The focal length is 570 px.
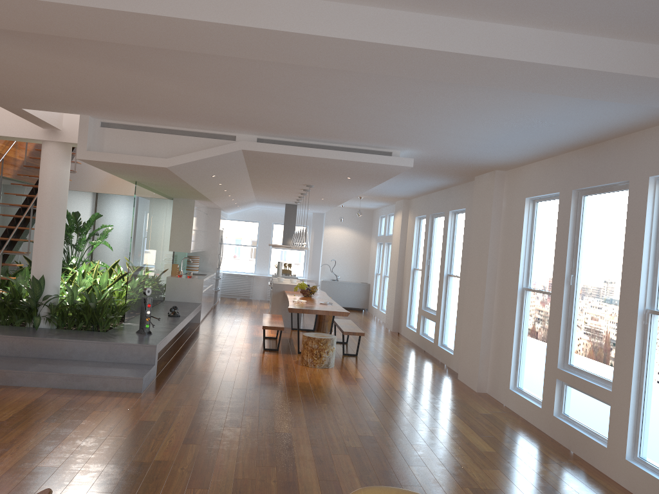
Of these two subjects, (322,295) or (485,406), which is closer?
(485,406)

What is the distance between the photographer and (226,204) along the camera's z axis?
39.6 ft

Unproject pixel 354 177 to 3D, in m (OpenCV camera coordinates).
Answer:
(0.32, -0.89, 7.31)

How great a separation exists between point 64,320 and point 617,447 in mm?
5893

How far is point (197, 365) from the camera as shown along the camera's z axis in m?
7.08

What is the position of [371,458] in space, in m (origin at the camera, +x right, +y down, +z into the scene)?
(0.33, 1.64, 4.42)

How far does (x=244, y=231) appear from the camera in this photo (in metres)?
15.8

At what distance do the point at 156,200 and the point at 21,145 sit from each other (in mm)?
2505

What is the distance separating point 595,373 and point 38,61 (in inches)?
196

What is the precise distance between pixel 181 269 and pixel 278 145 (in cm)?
654

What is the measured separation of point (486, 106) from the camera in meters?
4.10

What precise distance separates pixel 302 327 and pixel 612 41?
29.2ft

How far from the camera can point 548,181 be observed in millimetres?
5830

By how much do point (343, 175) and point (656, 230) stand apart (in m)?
3.80

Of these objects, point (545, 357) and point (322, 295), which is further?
point (322, 295)

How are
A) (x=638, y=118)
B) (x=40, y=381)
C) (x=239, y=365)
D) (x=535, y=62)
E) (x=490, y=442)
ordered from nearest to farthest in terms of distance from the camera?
(x=535, y=62), (x=638, y=118), (x=490, y=442), (x=40, y=381), (x=239, y=365)

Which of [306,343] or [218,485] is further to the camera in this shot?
[306,343]

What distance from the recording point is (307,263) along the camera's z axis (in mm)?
15880

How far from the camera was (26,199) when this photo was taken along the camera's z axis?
8.83 metres

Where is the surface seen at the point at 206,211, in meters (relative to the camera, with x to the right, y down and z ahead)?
(-2.70, -0.78, 12.52)

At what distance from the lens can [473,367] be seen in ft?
23.3

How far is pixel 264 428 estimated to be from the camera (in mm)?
4923

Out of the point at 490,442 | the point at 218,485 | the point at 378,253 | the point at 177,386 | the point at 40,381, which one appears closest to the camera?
the point at 218,485
